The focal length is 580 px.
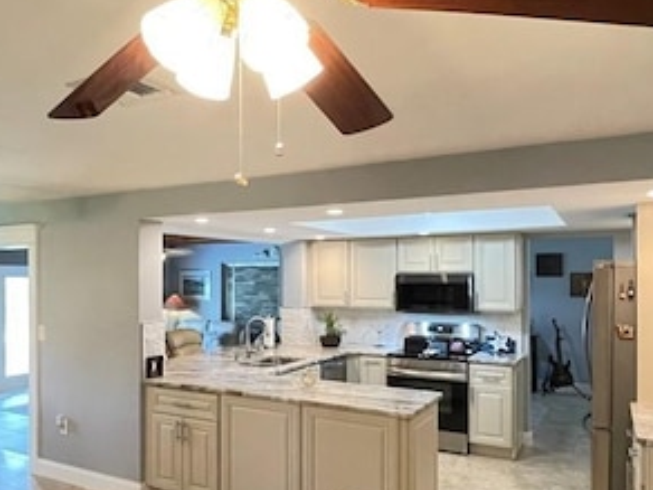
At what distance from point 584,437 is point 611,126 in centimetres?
444

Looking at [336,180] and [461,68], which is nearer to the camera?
[461,68]

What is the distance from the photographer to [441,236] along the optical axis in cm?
588

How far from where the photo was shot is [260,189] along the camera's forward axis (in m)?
3.63

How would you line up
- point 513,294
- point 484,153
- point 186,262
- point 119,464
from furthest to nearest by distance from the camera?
point 186,262
point 513,294
point 119,464
point 484,153

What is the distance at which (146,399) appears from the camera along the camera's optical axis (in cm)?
395

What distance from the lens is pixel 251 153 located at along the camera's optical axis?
9.91ft

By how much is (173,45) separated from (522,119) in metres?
1.91

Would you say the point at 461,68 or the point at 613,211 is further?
the point at 613,211

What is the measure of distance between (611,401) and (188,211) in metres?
2.85

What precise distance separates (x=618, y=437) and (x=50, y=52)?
12.0ft

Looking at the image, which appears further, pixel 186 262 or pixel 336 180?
pixel 186 262

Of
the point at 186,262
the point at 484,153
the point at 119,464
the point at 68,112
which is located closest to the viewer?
the point at 68,112

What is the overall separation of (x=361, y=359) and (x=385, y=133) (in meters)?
3.48

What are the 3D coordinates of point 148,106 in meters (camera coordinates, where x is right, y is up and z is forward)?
(-0.70, 0.53, 2.20)

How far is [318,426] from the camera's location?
3424 mm

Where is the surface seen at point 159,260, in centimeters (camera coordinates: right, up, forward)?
(-128, -12, 423)

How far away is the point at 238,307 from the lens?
763 cm

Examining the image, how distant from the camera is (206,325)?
777cm

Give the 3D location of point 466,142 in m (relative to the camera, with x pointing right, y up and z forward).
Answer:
(0.62, 0.47, 2.89)

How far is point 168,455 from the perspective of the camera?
3.84 metres

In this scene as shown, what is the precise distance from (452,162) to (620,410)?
1852 millimetres

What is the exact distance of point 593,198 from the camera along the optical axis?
11.1 feet
